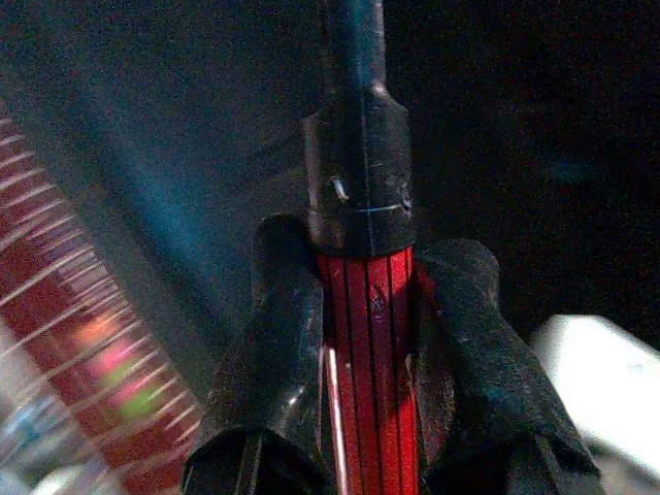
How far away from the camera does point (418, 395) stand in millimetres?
81

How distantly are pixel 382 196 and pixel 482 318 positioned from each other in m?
0.026

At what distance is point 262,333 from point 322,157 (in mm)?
32

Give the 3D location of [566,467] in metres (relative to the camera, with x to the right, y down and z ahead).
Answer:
(0.031, 0.029, 0.055)

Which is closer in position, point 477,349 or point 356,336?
point 477,349

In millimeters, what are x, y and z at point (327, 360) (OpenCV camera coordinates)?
(-1, 24, 91)

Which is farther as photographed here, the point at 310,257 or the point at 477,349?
the point at 310,257

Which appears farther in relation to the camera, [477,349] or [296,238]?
[296,238]

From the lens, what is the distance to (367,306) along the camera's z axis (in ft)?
0.267

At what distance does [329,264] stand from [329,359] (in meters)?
0.022

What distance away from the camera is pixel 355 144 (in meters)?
0.072

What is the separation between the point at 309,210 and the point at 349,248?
1.1 cm

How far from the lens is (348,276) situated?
8.0 centimetres

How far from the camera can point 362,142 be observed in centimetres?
7.2

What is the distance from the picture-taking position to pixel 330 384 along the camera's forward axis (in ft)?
0.307

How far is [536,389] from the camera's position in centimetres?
5.8

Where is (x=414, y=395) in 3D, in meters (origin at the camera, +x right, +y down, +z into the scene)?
(0.018, 0.032, 0.091)

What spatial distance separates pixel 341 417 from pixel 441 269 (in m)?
0.042

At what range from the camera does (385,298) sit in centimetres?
8.1

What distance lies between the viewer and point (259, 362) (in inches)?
2.46

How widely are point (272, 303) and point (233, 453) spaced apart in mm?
26
